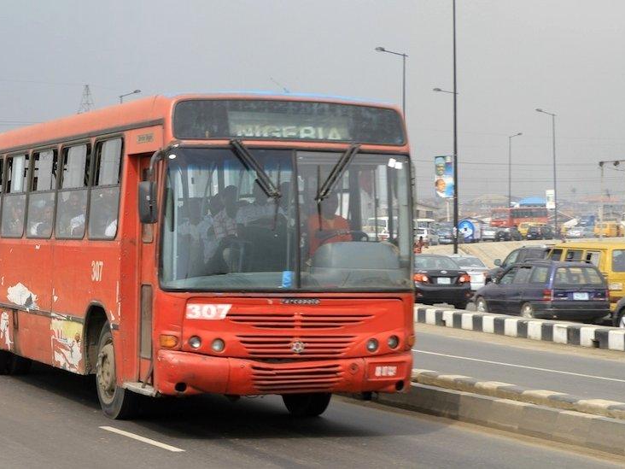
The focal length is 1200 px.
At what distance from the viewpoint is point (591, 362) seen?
64.4 ft

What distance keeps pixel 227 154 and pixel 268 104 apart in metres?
0.65

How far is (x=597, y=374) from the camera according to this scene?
57.3 feet

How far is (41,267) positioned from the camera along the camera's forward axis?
13727mm

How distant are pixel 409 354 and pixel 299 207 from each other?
168cm

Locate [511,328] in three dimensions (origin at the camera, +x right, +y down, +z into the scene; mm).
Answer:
(4151, 1956, 25099)

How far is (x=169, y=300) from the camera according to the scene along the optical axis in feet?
33.1

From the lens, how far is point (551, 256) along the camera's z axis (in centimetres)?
2986

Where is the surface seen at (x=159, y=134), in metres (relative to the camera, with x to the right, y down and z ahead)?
(-1.35, -0.88, 10.57)

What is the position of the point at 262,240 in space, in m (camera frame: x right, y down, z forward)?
(-0.42, 0.05, 10.17)

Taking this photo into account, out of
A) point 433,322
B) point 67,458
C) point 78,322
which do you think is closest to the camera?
point 67,458

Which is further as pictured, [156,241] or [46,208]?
[46,208]

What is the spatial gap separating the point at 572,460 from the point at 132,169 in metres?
4.81

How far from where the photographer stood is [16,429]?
11021 millimetres

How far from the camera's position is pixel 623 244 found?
89.3 ft

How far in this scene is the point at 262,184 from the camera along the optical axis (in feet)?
33.7

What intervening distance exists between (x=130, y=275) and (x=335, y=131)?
233 centimetres

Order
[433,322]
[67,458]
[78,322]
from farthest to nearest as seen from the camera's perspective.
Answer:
[433,322], [78,322], [67,458]

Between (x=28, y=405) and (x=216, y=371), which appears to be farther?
(x=28, y=405)

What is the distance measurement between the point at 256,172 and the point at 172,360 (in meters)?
1.74

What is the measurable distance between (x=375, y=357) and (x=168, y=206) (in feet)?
7.24

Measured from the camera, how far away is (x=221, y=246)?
1011cm

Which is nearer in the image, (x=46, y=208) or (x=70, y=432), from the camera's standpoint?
(x=70, y=432)
